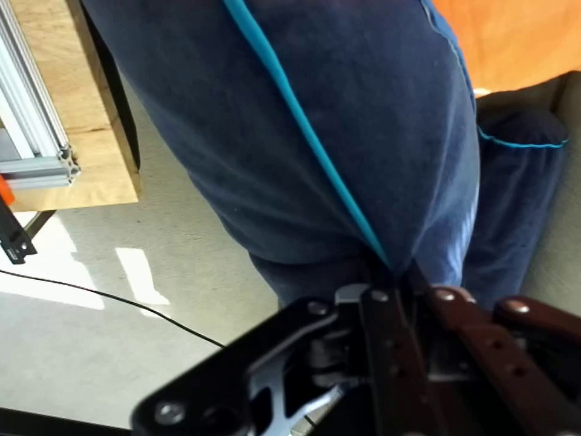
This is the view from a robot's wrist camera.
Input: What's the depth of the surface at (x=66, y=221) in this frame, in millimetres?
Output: Estimated at 1480mm.
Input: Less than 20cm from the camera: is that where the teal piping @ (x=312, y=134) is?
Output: Yep
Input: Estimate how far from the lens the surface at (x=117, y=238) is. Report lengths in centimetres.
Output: Roughly 152.4cm from the viewpoint.
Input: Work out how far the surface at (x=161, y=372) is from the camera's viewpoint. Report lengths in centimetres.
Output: That's 195.0cm.
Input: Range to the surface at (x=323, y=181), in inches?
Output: Roughly 5.5in.
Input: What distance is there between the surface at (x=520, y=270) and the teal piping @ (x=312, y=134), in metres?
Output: Looks like 0.837m.
